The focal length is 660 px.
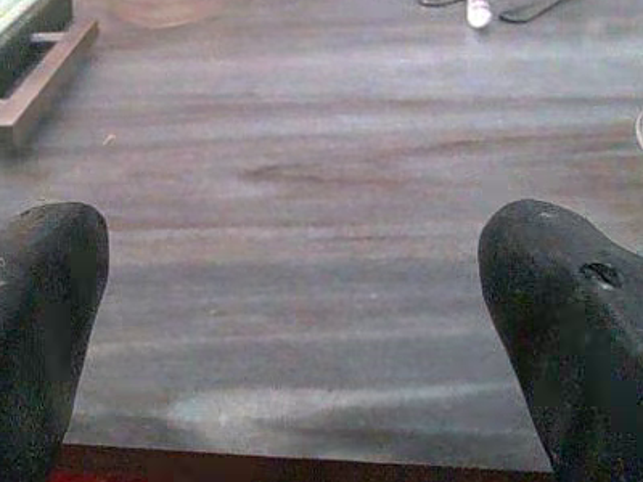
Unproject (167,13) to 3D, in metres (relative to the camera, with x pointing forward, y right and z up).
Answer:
(0.379, -0.092, 0.137)

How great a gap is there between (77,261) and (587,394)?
0.064 metres

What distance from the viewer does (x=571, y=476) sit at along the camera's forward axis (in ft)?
0.263

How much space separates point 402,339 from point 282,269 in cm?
4.3

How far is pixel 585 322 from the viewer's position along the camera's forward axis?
0.246 ft

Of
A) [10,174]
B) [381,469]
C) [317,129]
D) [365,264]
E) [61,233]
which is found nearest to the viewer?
[61,233]

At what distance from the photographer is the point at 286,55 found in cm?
35.0

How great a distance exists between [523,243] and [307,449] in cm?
8.8

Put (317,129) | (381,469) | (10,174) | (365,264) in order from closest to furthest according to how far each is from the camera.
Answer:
(381,469) → (365,264) → (10,174) → (317,129)

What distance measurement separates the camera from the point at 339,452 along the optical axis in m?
0.160

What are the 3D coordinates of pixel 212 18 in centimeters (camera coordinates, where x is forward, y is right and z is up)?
(39.5, -6.8, 13.9)

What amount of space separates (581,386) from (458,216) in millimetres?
158

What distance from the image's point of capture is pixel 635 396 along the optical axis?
0.067m

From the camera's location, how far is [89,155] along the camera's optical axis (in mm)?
250

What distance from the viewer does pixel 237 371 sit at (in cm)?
16.6

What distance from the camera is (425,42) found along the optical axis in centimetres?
37.7

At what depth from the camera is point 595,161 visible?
270 millimetres

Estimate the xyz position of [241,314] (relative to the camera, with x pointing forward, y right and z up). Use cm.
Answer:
(18.3, -2.3, -2.0)

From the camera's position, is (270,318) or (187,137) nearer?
(270,318)

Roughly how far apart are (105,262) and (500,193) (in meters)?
0.175

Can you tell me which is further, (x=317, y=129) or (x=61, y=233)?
(x=317, y=129)

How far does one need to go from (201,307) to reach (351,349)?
1.71 inches

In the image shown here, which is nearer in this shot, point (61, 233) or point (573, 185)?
point (61, 233)
